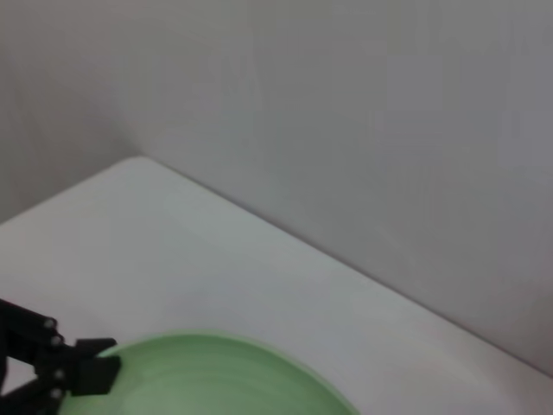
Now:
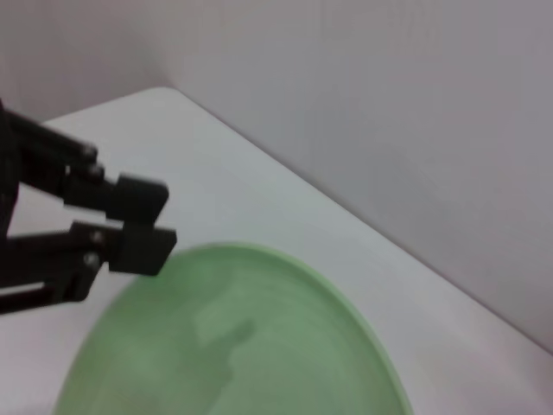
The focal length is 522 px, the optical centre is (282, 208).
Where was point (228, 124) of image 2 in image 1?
[200, 184]
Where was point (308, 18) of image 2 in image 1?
[250, 87]
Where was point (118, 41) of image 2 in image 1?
[87, 121]
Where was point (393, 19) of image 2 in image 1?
[323, 82]
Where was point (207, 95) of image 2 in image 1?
[176, 160]
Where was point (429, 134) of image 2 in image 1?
[375, 176]
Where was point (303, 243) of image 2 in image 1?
[283, 289]
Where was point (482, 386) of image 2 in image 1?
[463, 402]
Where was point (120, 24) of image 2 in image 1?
[86, 106]
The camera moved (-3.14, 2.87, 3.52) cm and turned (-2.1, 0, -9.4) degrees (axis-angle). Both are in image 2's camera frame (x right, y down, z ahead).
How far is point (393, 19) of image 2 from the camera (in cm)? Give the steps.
In image 1: (323, 82)
Lens distortion: small
With the camera's turn undone = (323, 82) rotated by (2.1, 0, 9.4) degrees = (345, 70)
Parallax in y = 70 - 19 = 51 px
Pixels from centre = 70 - 208 = -138 px
Depth = (focal length * move down - pixels from centre * move ahead) / parallax = (522 * 2.87 - (-138) * 3.52) / 51 = (1498.14 - (-485.76)) / 51 = 1983.9 / 51 = 38.9 cm
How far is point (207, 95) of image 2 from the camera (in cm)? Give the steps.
In image 1: (176, 160)
Lens distortion: small
With the camera's turn undone = (176, 160) rotated by (2.1, 0, 9.4) degrees = (186, 124)
Parallax in y = 124 - 95 = 29 px
Pixels from centre = 124 - 208 = -84 px
Depth = (focal length * move down - pixels from centre * move ahead) / parallax = (522 * 2.87 - (-84) * 3.52) / 29 = (1498.14 - (-295.68)) / 29 = 1793.82 / 29 = 61.9 cm
